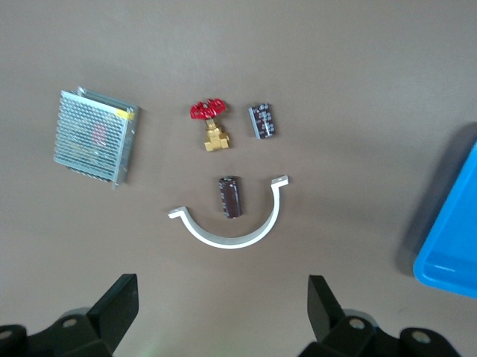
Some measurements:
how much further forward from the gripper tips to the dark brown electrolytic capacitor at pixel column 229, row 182 About 11.3 in
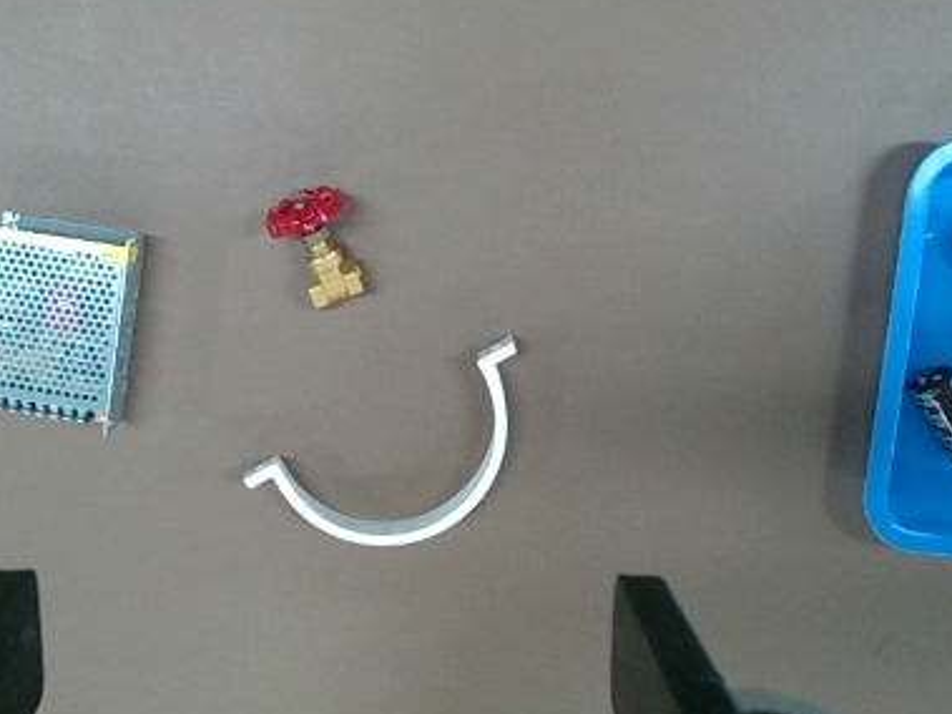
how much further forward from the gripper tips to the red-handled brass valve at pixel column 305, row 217 About 17.5 in
